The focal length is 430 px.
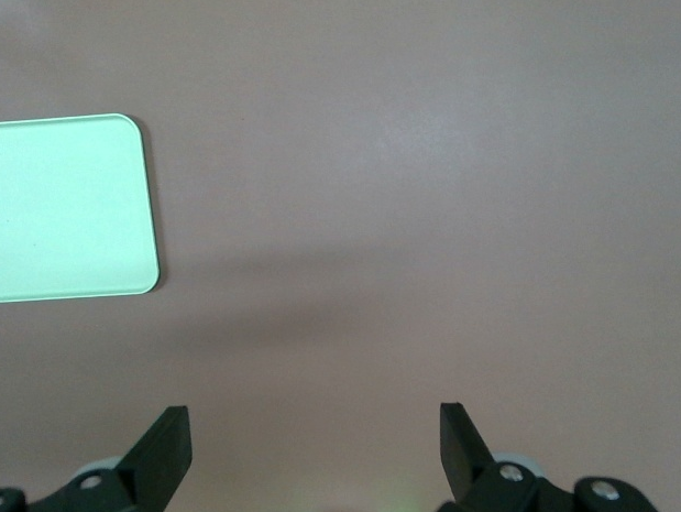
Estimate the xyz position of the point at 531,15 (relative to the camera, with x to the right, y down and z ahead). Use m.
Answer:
(0.261, -0.328, 0.573)

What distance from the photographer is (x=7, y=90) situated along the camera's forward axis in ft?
2.03

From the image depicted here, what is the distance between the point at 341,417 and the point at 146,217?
0.43 meters

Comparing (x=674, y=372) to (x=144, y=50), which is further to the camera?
(x=674, y=372)

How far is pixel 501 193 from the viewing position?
0.61 meters

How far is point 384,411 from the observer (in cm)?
67.6

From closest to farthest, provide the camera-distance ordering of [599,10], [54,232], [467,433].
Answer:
[467,433]
[599,10]
[54,232]

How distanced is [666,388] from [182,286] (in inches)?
30.09

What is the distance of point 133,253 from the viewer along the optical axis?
64.5cm

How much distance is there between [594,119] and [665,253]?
22.5cm

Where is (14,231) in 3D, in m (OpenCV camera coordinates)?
(-0.496, -0.037, 0.645)

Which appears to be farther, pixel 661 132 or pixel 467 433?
pixel 661 132

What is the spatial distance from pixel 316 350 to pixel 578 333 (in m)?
0.40

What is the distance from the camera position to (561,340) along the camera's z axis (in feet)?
2.11

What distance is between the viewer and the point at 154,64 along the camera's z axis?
605mm

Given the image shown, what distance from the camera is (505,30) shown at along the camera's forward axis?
0.58 m

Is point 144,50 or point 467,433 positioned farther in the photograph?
point 144,50

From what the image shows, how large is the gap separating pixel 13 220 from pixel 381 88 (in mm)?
583

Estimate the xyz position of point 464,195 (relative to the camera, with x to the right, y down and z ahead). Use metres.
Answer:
(0.180, -0.088, 0.616)

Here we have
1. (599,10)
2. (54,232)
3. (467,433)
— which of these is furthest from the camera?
(54,232)

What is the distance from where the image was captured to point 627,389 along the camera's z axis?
0.65 meters

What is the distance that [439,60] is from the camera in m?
0.59

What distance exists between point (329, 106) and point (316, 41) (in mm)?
90
